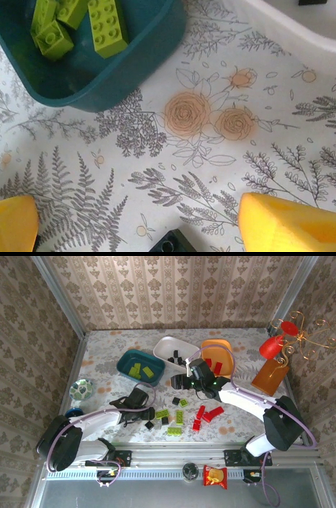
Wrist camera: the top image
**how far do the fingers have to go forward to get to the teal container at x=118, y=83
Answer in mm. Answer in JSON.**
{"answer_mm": 151}

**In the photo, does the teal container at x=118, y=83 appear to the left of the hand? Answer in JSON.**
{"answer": true}

